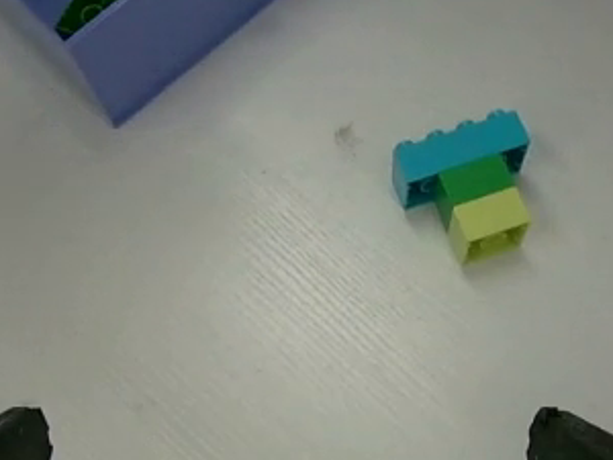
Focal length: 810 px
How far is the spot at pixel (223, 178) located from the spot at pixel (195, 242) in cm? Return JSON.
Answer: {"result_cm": 4}
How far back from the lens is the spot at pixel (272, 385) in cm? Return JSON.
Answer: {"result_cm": 38}
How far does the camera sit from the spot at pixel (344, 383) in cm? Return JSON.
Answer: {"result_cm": 38}
